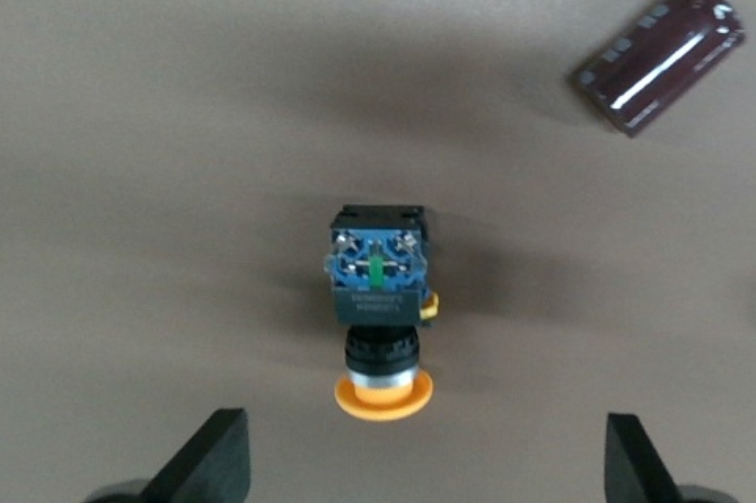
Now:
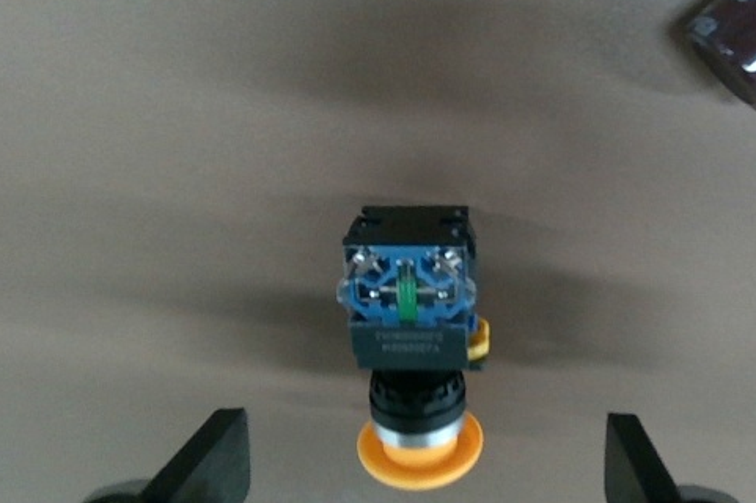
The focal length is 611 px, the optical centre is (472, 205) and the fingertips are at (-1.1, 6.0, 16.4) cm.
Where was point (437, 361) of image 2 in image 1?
[397, 318]
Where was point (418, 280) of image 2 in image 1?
[385, 256]
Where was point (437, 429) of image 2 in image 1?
[397, 373]
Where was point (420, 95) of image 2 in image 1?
[388, 121]
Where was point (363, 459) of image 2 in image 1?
[339, 400]
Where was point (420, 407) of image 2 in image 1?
[384, 355]
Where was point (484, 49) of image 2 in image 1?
[436, 89]
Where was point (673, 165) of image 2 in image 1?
[574, 176]
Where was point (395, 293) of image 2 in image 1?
[367, 265]
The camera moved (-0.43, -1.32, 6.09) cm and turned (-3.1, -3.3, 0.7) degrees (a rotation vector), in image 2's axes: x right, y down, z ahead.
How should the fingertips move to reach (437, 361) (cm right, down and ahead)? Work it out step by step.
Match in image 1: (397, 318)
Lens distortion: small
With the camera's turn undone = (397, 318) rotated by (3.1, 3.3, -0.7) degrees = (434, 284)
Parallax in y = 284 - 361 = -77 px
Pixels from centre = 284 - 205 = 79 px
Depth = (focal length · move down - pixels from centre · move ahead) / parallax = (611 · (-1.32) - 79 · 6.09) / (-77) = (-806.52 - 481.11) / (-77) = -1287.63 / (-77) = 16.7 cm
Right of the camera = (x - centre x) · depth / focal length = (437 - 472) · 16.7 / 611 = -1.0 cm
Down from the camera = (y - centre y) · depth / focal length = (361 - 205) · 16.7 / 611 = 4.3 cm
Offset = (right, down, depth) - fingertips = (-1.0, 4.3, 16.7) - (-1.1, 6.0, 16.4) = (0.1, -1.7, 0.3) cm
If I closed now, would that point be between the fingertips? maybe
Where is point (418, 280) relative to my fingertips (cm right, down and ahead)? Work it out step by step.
Match in image 1: (385, 256)
Lens distortion: small
With the camera's turn undone = (385, 256) rotated by (3.1, 3.3, -0.7) degrees = (421, 223)
Parallax in y = 223 - 280 = -57 px
Pixels from centre = 223 - 205 = 18 px
Depth = (focal length · move down - pixels from centre · move ahead) / parallax = (611 · (-1.32) - 18 · 6.09) / (-57) = (-806.52 - 109.62) / (-57) = -916.14 / (-57) = 16.1 cm
Right of the camera = (x - centre x) · depth / focal length = (418 - 472) · 16.1 / 611 = -1.4 cm
Down from the camera = (y - centre y) · depth / focal length = (280 - 205) · 16.1 / 611 = 2.0 cm
Offset = (right, down, depth) - fingertips = (-1.4, 2.0, 16.1) - (-1.1, 6.0, 16.4) = (-0.3, -4.0, -0.3) cm
If I closed now, would that point be between the fingertips? no
